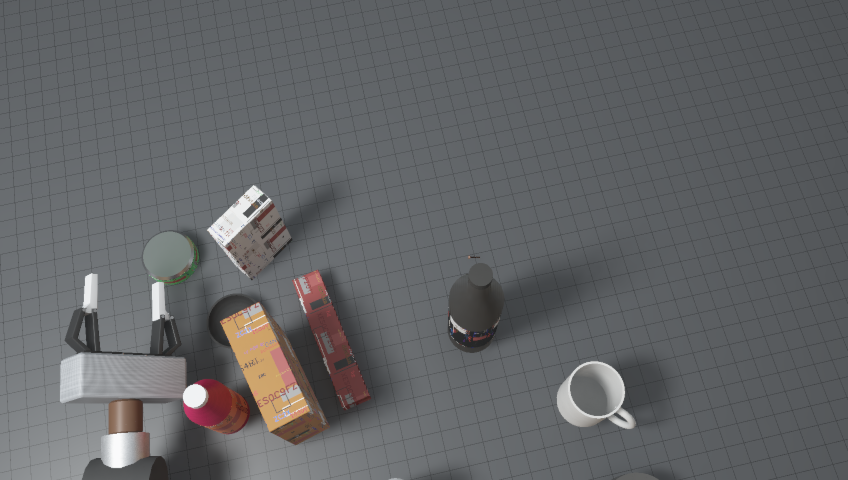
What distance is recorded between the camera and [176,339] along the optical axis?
1.17 m

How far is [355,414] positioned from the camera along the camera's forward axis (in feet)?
4.03

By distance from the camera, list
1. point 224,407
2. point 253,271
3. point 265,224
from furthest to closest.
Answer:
point 253,271 > point 265,224 > point 224,407

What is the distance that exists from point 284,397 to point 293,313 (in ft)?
0.85

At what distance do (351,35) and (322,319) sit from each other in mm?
539

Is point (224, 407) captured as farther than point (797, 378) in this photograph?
No

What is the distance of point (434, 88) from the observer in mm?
1412

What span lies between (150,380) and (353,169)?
18.99 inches

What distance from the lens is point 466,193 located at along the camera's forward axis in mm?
1345

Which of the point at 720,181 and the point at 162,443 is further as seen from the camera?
the point at 720,181

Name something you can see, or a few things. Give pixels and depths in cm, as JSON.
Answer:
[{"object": "box", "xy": [251, 232], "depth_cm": 117.5}]

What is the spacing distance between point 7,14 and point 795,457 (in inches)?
60.96

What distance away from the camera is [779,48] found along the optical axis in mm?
1426

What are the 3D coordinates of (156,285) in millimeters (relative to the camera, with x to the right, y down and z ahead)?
(-396, 67, 1182)

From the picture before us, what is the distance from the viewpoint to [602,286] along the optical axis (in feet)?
4.22

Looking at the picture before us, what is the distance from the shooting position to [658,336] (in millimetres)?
1259

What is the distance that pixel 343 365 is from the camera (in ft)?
3.99

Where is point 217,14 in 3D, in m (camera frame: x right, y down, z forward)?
(-0.381, -0.416, 1.471)
